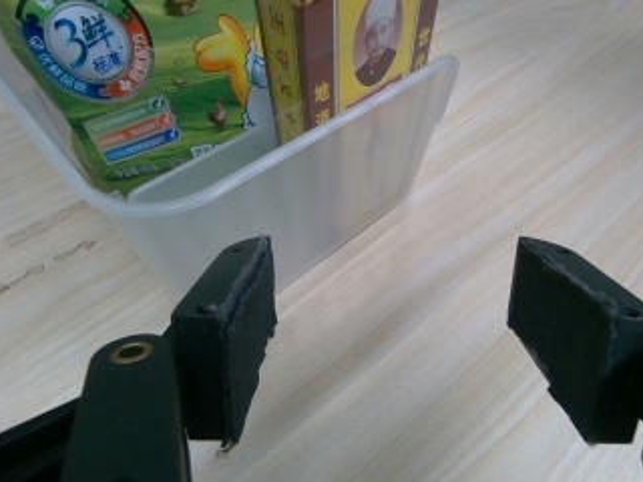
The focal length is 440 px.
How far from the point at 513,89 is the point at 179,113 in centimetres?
21.7

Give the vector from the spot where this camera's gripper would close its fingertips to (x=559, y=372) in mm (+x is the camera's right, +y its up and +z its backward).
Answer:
(27, -18, 32)

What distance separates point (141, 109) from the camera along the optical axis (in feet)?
0.601

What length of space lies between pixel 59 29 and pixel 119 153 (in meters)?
0.051

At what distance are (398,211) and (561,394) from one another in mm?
154

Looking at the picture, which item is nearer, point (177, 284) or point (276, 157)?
point (276, 157)

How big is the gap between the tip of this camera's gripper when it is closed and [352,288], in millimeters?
91

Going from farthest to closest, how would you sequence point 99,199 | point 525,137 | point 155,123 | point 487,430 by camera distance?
point 525,137 > point 155,123 > point 487,430 > point 99,199

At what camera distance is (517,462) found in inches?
6.20

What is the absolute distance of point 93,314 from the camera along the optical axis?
19.8 centimetres

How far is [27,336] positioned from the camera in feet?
0.635

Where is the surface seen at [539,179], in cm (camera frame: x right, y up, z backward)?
(12.4, 3.5, -23.7)

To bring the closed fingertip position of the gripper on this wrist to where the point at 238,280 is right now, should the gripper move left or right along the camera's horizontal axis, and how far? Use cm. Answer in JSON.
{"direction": "left", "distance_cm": 3.4}

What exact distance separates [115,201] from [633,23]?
40.9cm

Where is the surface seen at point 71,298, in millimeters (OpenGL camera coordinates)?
(-111, -26, -203)

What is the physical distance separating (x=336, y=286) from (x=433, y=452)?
0.080 m

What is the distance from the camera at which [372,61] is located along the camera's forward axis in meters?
0.144

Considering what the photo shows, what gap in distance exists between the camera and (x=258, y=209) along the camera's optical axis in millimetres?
134

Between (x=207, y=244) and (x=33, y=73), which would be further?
(x=33, y=73)

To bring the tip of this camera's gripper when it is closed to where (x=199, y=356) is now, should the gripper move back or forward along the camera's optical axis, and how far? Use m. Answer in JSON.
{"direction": "back", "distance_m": 0.041}

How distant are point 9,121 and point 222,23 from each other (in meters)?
0.182

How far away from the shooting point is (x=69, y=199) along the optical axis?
0.775 feet

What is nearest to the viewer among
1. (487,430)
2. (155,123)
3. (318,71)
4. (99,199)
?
(99,199)

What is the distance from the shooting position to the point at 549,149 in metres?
0.251

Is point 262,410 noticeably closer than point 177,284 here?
No

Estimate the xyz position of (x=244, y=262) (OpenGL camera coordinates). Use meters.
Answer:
(-0.015, -0.004, -0.089)

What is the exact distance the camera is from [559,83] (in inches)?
11.30
